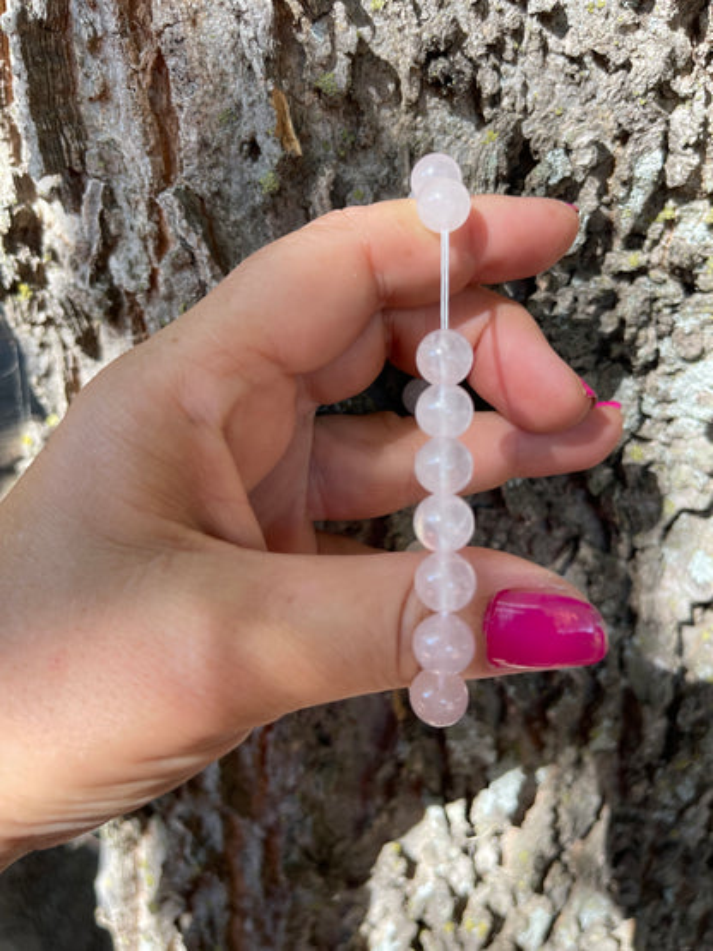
How long is the beaded bracelet at [441, 472] from one end to the other (inches)? A rough figure will do. Tell me briefly.
Answer: The overall length of the beaded bracelet at [441, 472] works out to 3 inches.
